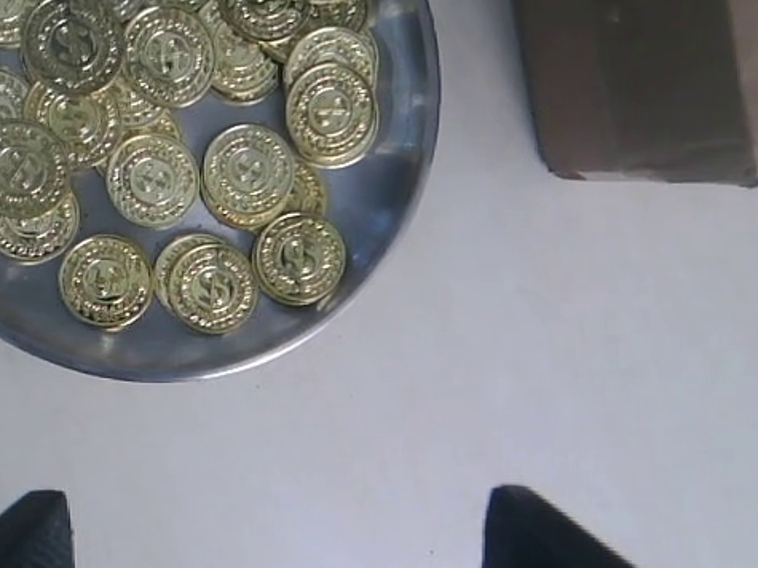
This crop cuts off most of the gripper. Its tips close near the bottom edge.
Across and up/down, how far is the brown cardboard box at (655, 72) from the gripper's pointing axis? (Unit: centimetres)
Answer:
11.6 centimeters to the right, then 6.2 centimeters up
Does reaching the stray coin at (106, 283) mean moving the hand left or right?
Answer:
left
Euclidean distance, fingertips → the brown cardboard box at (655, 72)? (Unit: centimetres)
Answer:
about 20.0 centimeters
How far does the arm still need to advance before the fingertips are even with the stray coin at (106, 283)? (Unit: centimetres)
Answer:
about 17.7 centimeters
